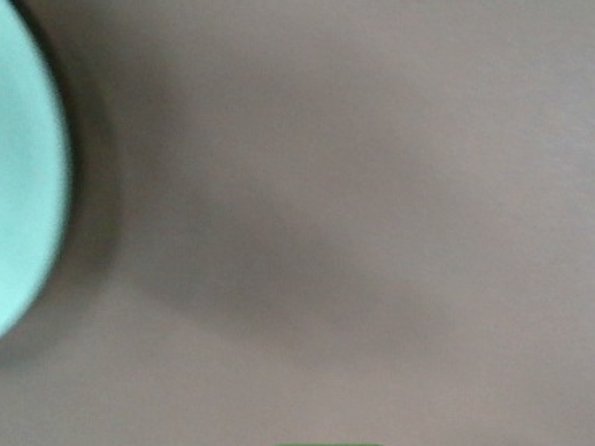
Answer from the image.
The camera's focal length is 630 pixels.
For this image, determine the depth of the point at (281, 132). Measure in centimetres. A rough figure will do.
around 26 centimetres
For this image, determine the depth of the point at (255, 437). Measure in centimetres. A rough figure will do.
around 29 centimetres
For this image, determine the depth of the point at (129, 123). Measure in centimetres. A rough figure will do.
around 28 centimetres
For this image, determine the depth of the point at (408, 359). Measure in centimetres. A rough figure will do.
around 26 centimetres
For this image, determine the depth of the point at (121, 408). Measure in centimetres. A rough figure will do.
around 30 centimetres
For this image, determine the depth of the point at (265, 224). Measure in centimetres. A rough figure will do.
around 27 centimetres
